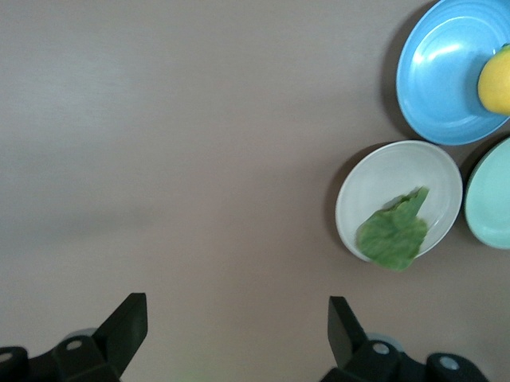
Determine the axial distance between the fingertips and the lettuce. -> 12.8 in
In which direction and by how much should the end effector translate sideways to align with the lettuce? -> 9.0 in to the right
